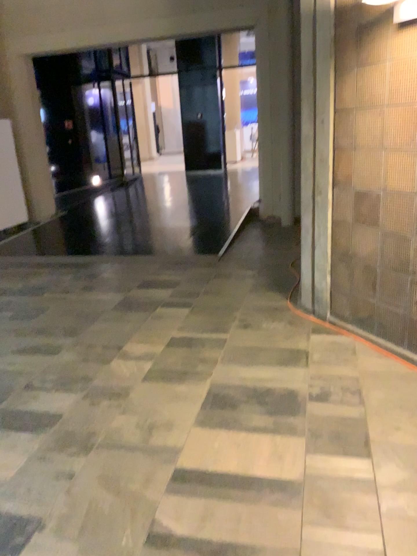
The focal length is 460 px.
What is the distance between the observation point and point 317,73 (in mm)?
3215

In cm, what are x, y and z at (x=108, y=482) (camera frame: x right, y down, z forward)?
(-46, 97, 214)

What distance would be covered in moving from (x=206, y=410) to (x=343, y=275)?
4.92ft

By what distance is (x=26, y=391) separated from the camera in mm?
2910

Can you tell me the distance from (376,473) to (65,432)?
5.19 feet

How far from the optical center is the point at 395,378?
2766mm

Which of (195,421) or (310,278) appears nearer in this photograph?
(195,421)

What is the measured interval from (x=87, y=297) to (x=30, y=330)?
2.38ft

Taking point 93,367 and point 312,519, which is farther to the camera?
point 93,367

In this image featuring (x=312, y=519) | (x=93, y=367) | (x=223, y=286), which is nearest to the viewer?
(x=312, y=519)

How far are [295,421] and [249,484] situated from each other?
0.53 meters

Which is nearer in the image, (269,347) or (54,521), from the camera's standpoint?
(54,521)

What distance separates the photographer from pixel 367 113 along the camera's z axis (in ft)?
9.49

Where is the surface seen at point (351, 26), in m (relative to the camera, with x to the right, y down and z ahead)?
(0.90, -1.53, 2.88)

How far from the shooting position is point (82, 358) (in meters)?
3.31

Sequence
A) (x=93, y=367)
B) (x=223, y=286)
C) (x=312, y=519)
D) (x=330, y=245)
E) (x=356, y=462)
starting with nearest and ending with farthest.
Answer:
(x=312, y=519) → (x=356, y=462) → (x=93, y=367) → (x=330, y=245) → (x=223, y=286)

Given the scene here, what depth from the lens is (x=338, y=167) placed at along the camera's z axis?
3.25 metres

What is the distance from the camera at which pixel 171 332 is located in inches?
142

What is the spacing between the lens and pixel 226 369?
305cm

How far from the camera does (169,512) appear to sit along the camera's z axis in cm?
194

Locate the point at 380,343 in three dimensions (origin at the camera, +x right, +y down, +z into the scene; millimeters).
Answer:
(1155, 477, 3102)

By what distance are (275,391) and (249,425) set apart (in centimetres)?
38

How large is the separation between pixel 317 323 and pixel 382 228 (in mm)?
925
